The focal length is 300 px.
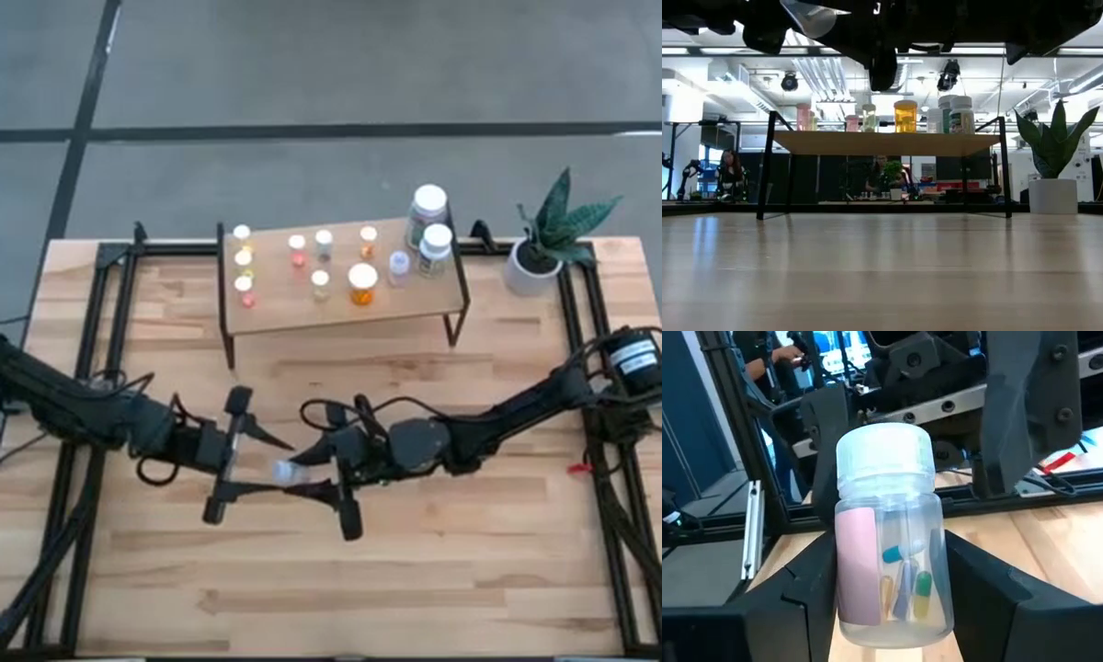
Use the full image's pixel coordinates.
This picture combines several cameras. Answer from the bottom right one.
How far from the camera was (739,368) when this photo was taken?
396mm

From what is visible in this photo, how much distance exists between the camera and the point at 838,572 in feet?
0.290

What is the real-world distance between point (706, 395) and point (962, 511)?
13.170 ft

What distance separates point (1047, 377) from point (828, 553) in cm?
10.5

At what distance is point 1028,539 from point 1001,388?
35.0 centimetres

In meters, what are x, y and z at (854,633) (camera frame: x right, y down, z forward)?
(-0.008, 0.038, 0.082)

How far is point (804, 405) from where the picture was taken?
0.149 m

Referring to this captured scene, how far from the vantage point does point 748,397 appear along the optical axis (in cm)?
40.8

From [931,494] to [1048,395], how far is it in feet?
0.230

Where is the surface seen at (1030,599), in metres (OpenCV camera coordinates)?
(0.031, 0.021, 0.063)

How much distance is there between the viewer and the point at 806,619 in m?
0.060

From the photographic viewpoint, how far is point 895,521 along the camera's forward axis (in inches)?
3.23

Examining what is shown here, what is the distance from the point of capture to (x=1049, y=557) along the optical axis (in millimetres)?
360

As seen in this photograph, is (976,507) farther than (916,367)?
Yes

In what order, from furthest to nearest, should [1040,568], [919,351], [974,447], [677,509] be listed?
[677,509] → [1040,568] → [974,447] → [919,351]

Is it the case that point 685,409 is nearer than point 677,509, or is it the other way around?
point 677,509

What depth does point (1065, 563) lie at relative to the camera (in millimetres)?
348
